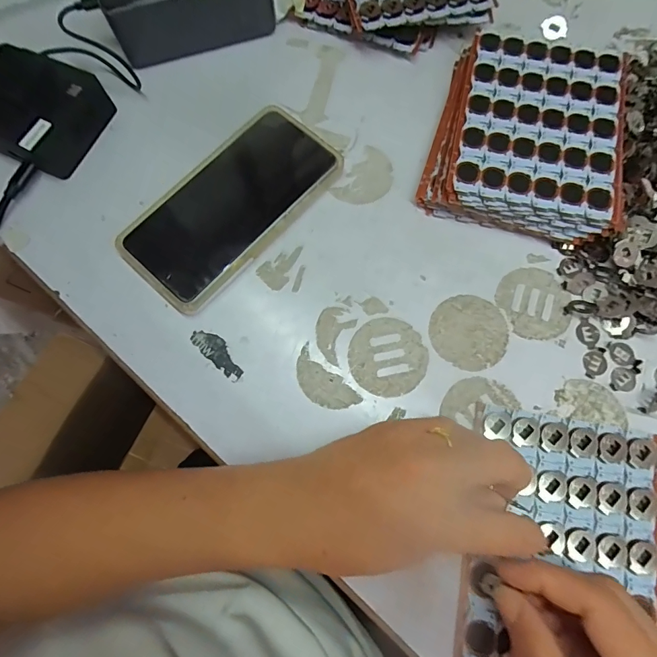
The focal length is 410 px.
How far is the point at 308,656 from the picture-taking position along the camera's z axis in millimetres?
304

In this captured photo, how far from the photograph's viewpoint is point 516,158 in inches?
11.46

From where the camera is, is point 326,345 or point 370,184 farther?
point 370,184

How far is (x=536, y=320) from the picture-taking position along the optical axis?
0.29 metres

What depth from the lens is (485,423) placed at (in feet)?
0.86

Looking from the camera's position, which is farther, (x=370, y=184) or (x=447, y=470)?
(x=370, y=184)

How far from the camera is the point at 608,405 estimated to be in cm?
27.2

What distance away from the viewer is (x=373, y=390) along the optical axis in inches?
10.86

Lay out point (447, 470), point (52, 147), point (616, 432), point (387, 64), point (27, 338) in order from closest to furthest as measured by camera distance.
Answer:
point (447, 470), point (616, 432), point (52, 147), point (387, 64), point (27, 338)

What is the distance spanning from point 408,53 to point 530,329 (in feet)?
0.84

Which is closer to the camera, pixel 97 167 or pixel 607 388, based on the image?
pixel 607 388

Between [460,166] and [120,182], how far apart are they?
262 millimetres

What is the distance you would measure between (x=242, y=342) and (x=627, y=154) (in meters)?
0.32

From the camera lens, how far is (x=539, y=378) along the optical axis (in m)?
0.28

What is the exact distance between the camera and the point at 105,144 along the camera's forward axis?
333 millimetres

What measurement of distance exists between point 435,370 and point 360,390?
0.05 m

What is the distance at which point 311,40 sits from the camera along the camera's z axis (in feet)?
1.18

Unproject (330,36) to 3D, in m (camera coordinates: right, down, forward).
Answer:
(0.001, -0.261, 0.362)

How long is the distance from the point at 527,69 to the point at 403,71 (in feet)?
0.32

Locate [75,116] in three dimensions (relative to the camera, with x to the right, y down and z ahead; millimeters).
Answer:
(-195, -163, 313)

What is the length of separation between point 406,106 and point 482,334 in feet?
0.67

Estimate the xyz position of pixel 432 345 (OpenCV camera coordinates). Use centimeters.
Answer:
(7.3, 1.2, 28.4)

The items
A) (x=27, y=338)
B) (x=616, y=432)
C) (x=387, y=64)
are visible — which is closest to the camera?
(x=616, y=432)
